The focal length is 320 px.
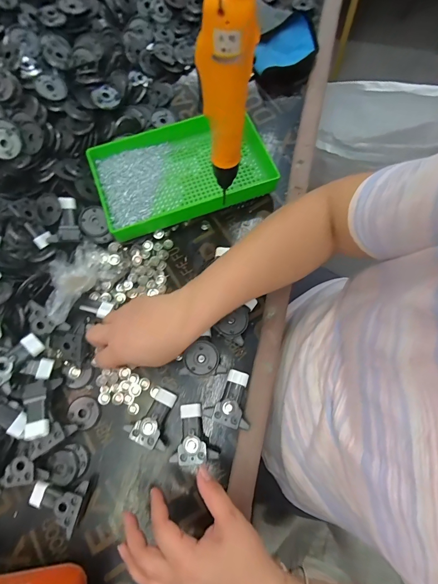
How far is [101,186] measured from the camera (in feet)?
1.469

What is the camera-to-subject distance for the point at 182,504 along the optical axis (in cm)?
38.5

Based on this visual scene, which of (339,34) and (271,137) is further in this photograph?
(339,34)

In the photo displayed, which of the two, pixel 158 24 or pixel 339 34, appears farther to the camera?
pixel 339 34

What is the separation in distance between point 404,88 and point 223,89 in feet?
2.062

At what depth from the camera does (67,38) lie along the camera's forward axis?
0.492 metres

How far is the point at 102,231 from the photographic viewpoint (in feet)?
1.513

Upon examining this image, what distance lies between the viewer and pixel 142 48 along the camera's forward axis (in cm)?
53.9

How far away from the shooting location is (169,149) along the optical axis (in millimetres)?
489

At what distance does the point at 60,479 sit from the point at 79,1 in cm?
70.4

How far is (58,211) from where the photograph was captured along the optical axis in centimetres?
43.9

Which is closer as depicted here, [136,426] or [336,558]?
[136,426]

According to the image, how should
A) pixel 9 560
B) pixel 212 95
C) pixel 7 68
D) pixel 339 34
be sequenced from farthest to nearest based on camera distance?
1. pixel 339 34
2. pixel 7 68
3. pixel 9 560
4. pixel 212 95

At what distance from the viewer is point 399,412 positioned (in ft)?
0.838

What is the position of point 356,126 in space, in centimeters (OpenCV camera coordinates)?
(34.1, -40.9, 78.4)

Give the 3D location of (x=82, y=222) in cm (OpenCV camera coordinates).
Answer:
(-19.5, -9.9, 45.3)

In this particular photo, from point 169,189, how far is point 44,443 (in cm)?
36.4

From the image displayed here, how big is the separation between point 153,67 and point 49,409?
1.829 ft

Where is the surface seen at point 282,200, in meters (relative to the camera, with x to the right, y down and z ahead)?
(0.096, -0.138, 0.478)

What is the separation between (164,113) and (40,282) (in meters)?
0.333

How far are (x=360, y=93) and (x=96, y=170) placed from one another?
63.1 cm

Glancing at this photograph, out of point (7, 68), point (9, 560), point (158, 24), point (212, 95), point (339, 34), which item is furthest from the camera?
point (339, 34)

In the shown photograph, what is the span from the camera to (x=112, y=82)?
1.603ft
